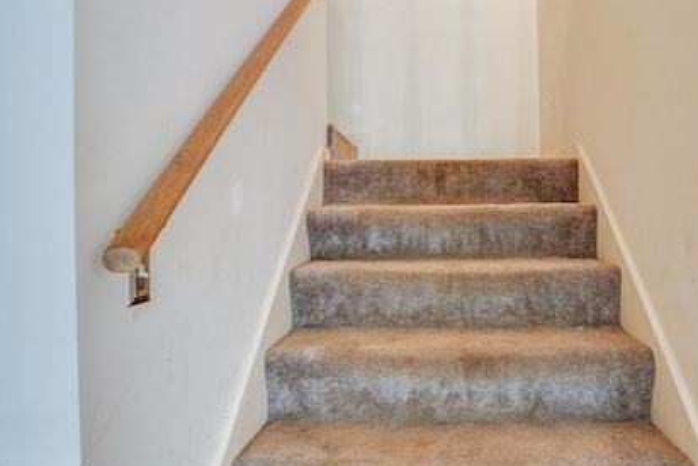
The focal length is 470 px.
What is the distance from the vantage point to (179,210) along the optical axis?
0.94m

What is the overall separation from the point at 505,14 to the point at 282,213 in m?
2.17

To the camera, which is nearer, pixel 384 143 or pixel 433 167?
pixel 433 167

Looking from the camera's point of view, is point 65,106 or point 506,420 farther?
point 506,420

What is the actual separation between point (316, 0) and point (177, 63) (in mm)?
1187

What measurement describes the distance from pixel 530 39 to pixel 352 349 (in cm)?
241

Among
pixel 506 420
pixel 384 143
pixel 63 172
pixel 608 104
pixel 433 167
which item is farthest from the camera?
pixel 384 143

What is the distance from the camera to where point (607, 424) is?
1127 millimetres

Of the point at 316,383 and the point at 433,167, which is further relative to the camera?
the point at 433,167

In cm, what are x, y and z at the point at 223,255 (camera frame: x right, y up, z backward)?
(-27, -5, -110)

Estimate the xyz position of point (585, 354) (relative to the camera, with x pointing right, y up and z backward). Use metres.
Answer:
(0.61, -0.31, -1.15)

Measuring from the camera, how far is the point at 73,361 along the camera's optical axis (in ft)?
2.27

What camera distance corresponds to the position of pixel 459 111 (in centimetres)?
289

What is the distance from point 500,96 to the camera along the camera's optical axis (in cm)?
284

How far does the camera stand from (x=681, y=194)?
0.99 m

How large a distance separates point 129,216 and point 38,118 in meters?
0.16

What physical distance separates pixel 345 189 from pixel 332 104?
1224mm

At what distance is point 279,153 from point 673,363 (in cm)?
120

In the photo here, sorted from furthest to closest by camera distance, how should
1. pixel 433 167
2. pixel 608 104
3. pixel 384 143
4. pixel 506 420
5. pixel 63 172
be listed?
1. pixel 384 143
2. pixel 433 167
3. pixel 608 104
4. pixel 506 420
5. pixel 63 172

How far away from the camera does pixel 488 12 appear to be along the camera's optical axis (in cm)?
282

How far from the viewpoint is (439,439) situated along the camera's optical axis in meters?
1.12

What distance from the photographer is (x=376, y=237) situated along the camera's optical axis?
1.70 meters

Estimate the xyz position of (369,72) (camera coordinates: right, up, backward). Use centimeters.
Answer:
(15, 102, -298)
